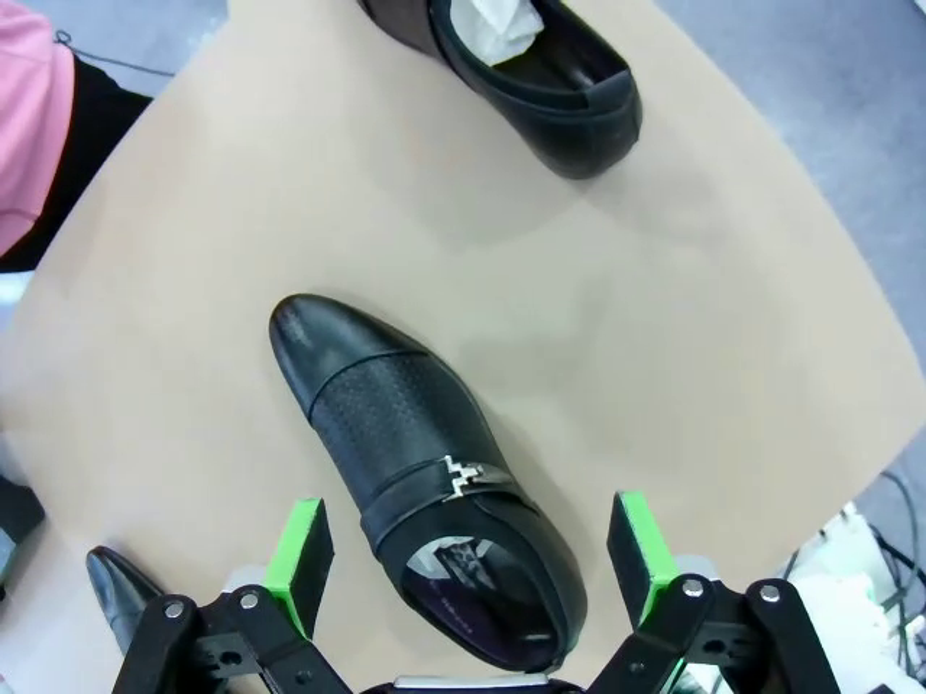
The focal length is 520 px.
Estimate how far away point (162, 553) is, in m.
0.39
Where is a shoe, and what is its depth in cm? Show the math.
Pixel: (381, 393)
Edge pixels: (362, 519), (492, 437)
Size in the image = sqrt((492 - 362)^2 + (519 - 437)^2) = 154 px
Real size: about 8.8 cm
Distance = focal length * real size / size in the image = 520 * 8.8 / 154 = 29.7 cm
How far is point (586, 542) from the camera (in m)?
0.33
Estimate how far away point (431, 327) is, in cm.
33.2
